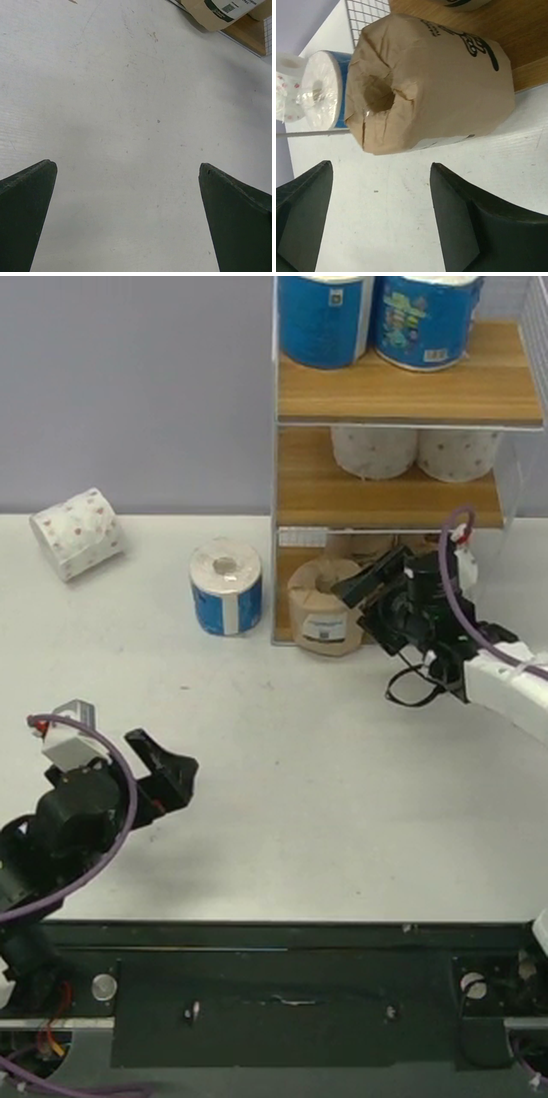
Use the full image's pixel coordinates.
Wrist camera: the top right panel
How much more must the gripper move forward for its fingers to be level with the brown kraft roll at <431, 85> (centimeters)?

Around 3.9 centimeters to go.

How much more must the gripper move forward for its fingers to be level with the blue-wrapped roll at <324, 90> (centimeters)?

Around 15.6 centimeters to go.

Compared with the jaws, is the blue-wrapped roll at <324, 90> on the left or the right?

For the blue-wrapped roll at <324, 90>, it's left.

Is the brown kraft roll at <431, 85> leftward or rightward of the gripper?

For the brown kraft roll at <431, 85>, it's right.

